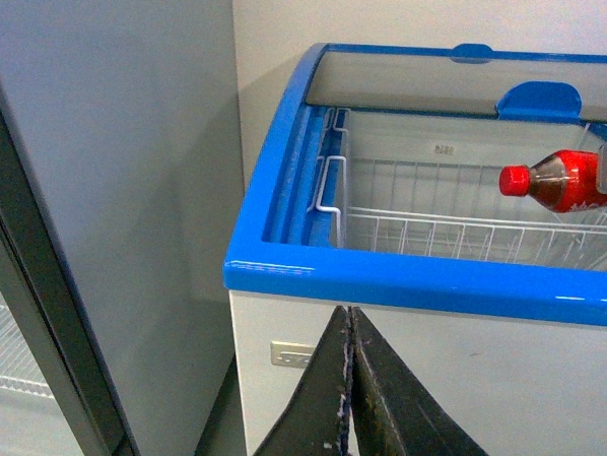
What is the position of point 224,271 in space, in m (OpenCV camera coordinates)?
(-0.051, 0.028, 0.264)

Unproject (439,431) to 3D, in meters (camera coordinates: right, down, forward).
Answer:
(0.021, 0.032, 0.062)

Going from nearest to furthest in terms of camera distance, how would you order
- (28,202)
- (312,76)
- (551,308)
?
(551,308) → (28,202) → (312,76)

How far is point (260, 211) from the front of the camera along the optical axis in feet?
0.97

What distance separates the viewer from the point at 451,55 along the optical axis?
0.65m

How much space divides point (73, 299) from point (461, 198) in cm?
67.5

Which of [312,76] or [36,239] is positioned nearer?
[36,239]

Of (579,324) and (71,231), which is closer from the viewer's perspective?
(579,324)

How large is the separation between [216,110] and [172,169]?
0.20 metres

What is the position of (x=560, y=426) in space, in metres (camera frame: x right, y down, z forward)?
(0.199, 0.153, 0.304)

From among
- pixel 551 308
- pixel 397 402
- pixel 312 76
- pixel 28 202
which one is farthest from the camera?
pixel 312 76

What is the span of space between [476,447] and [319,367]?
29 millimetres

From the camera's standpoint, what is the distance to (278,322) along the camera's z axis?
0.925 feet

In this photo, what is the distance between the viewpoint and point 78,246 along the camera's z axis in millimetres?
400

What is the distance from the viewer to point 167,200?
1.857 ft

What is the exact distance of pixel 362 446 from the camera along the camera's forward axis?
0.262 ft

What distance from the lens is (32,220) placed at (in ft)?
1.13

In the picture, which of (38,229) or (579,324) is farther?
(38,229)

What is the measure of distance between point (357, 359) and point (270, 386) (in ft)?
0.85

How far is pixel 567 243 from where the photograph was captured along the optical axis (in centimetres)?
60.7

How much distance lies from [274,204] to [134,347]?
1.082 feet

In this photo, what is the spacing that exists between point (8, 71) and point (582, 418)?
50.6cm

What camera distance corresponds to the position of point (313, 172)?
1.248ft
